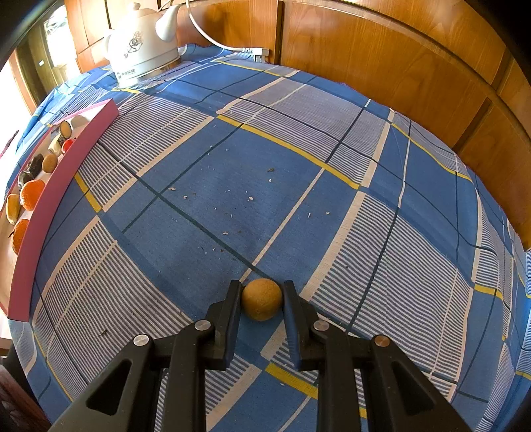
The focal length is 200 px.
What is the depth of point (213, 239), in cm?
13.6
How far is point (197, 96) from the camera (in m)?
0.215
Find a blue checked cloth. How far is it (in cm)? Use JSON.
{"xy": [265, 165], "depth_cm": 16.6}
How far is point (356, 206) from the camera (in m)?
0.152
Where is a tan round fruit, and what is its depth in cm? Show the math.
Position in the image: (262, 299)
Edge pixels: (262, 277), (262, 321)
Size in the image = 321 - 277 = 44 px
Actual size ≈ 2.5 cm
Distance = focal length * actual size / size in the image = 200 * 2.5 / 44 = 11.4 cm
